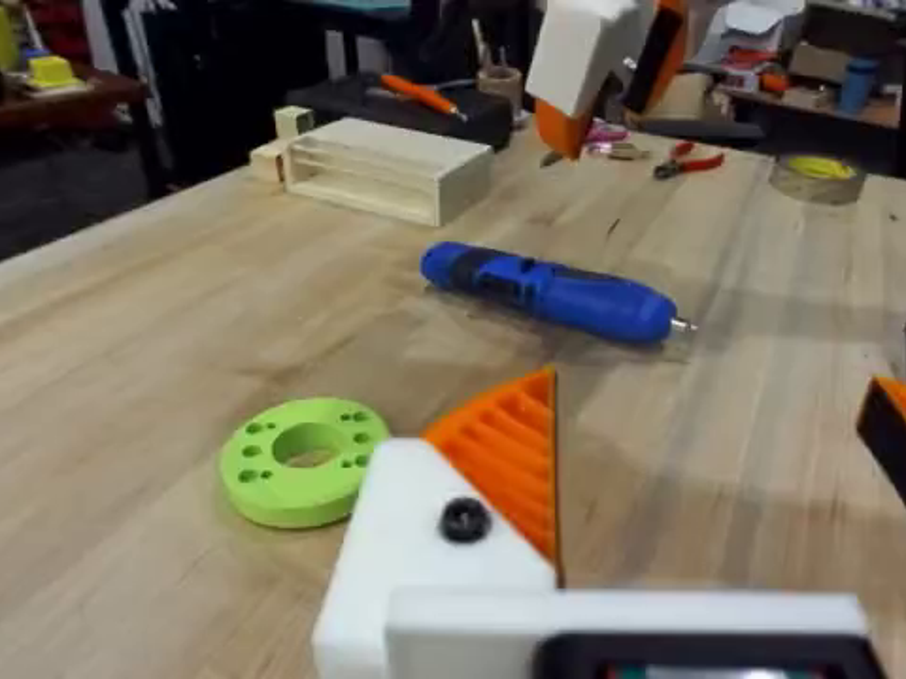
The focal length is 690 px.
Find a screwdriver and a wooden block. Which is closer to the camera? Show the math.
Screwdriver: at (599, 302), depth: about 49.6 cm
Wooden block: at (401, 172), depth: about 66.9 cm
Comparison: 49.6 < 66.9
Answer: screwdriver
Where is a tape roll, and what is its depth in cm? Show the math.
Position in the image: (822, 180)
Endpoints: (773, 174), (863, 184)
Apparent span = sqrt((863 - 773)^2 + (184 - 174)^2) = 91 px
Actual span: about 10.1 cm
Depth = focal length * actual span / apparent span = 690 * 10.1 / 91 = 76.6 cm
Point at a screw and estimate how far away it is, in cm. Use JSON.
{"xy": [465, 525], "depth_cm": 12.9}
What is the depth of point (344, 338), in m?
0.499
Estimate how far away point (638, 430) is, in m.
0.434
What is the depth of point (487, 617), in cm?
9.8
